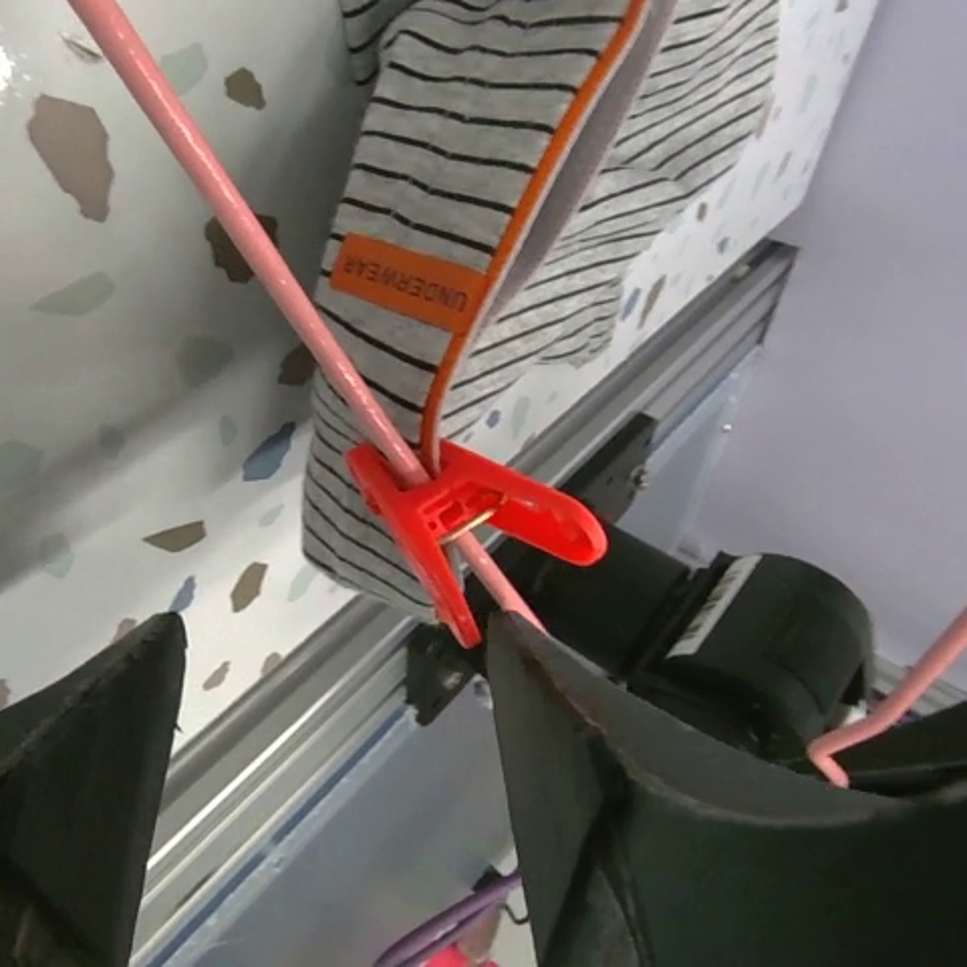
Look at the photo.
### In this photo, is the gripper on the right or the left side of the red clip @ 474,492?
left

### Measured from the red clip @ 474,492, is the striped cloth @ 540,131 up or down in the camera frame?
up

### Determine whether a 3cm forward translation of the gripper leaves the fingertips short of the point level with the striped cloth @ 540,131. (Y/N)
Y.

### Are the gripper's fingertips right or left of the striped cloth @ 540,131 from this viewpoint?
left

